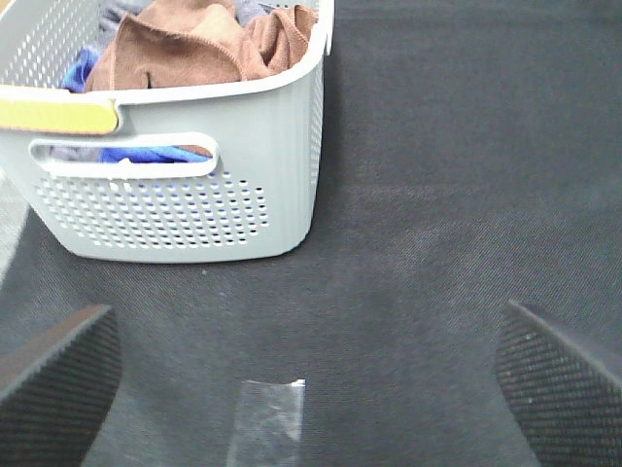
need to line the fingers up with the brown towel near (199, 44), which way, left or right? Left.
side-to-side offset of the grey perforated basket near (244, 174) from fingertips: Left: 4.2 cm.
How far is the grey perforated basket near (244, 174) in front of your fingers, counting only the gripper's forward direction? 21.8 cm.
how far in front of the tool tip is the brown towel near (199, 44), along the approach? 36.7 cm.
